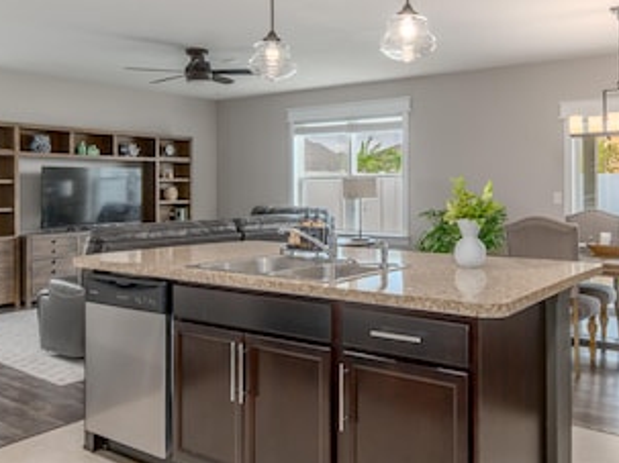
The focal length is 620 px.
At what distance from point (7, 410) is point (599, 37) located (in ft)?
16.8

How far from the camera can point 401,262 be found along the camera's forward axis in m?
2.91

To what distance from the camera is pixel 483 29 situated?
16.0 ft

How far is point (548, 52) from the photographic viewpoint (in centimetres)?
563

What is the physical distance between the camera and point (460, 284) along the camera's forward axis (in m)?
2.19

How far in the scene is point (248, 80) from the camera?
758 centimetres

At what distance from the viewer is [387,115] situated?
295 inches

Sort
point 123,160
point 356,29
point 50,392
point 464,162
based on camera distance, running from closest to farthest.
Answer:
point 50,392 → point 356,29 → point 464,162 → point 123,160

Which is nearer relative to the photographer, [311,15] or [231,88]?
[311,15]

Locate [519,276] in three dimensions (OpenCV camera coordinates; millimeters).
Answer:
(816, 172, 2332)

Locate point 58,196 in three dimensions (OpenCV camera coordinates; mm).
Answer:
(-2786, -423, 7493)

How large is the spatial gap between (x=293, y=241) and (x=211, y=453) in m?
1.02

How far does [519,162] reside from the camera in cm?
634

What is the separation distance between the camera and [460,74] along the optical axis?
6.78 m

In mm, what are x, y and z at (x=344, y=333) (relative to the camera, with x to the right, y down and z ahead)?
(135, 359, 2256)

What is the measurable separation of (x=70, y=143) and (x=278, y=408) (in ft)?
19.9

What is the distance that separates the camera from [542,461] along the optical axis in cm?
240

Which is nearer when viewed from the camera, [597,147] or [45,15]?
[45,15]

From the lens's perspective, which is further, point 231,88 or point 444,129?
point 231,88

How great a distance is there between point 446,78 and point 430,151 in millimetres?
868

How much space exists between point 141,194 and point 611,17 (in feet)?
20.4

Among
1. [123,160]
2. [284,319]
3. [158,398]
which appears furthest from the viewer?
[123,160]

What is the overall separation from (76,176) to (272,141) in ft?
8.30
